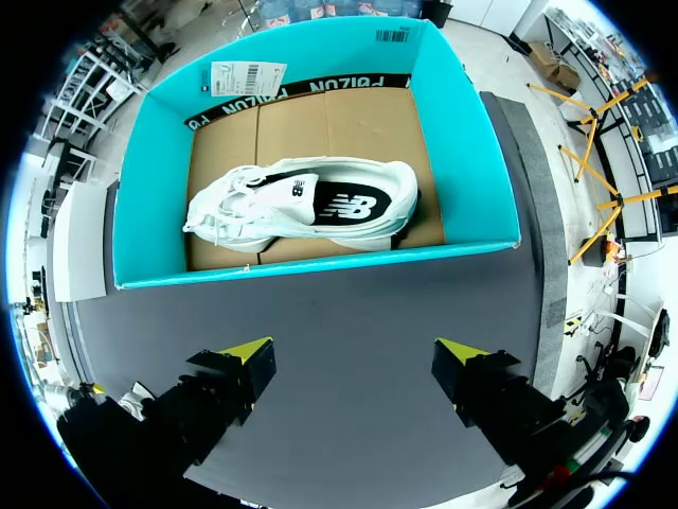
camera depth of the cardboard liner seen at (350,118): 285 millimeters
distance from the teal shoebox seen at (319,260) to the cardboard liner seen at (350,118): 261 millimeters
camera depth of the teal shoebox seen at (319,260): 136 millimeters
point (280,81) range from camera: 235 millimeters
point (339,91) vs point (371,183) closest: point (371,183)
